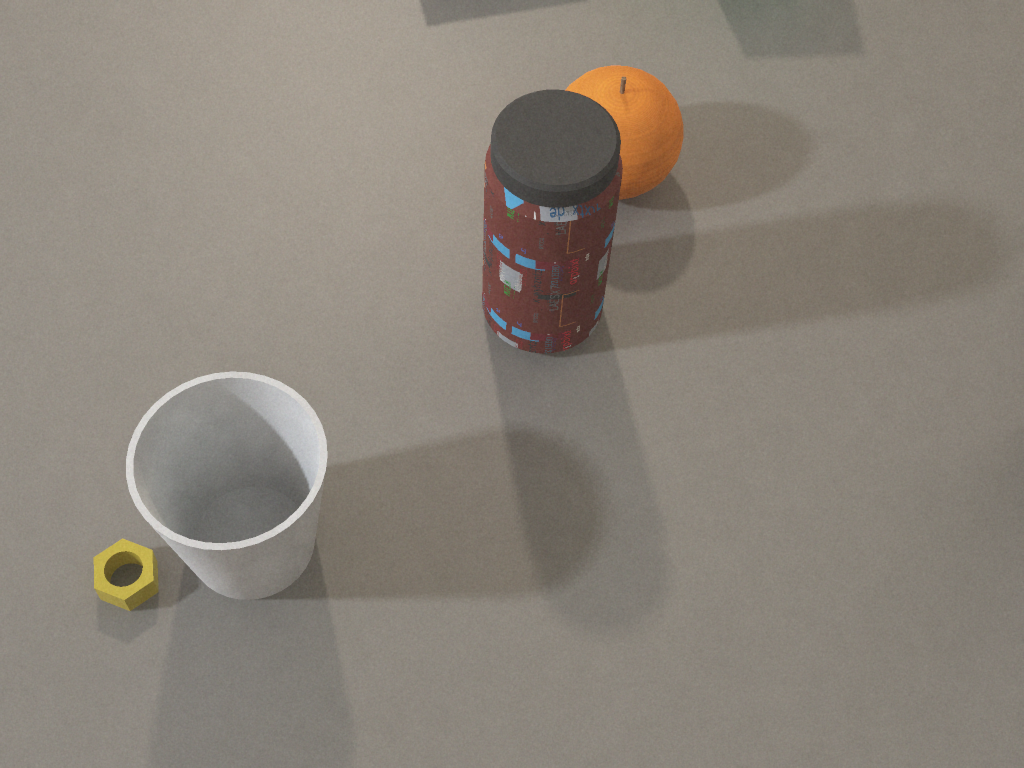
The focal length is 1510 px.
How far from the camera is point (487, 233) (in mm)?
684

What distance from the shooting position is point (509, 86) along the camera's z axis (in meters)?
0.828

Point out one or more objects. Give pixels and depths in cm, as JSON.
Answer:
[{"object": "cup", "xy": [232, 480], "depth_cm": 69.2}]

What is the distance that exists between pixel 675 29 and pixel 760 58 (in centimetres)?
5.1

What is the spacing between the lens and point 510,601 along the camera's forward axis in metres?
0.678

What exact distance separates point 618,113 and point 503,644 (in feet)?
0.868

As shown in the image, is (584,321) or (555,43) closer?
(584,321)

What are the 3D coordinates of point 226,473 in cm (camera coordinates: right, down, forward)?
(-13.0, 4.1, 68.6)

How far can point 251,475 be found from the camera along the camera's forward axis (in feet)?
2.270

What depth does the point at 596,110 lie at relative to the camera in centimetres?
64.8

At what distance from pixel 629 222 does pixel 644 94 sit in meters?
0.070

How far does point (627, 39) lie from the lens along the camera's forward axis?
847 millimetres

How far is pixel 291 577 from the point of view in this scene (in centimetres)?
67.0

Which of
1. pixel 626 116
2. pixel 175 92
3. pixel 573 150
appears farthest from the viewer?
pixel 175 92

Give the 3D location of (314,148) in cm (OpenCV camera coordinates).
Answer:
(-10.5, -12.5, 80.3)

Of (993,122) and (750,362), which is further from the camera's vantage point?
(993,122)

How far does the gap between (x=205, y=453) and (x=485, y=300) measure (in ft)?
0.511

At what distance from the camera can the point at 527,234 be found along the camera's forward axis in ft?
2.145
